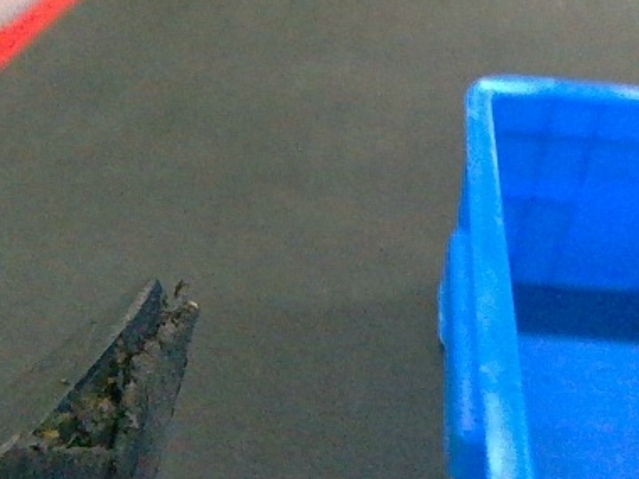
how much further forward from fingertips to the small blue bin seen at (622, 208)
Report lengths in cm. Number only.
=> 28.1
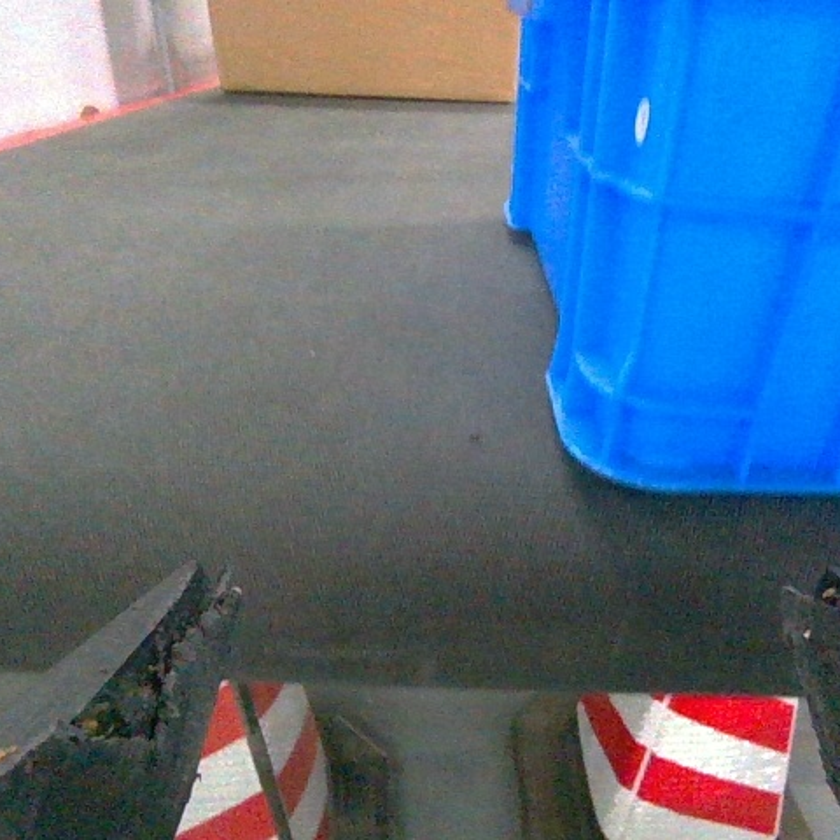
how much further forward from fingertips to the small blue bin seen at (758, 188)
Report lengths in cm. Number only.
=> 10.9
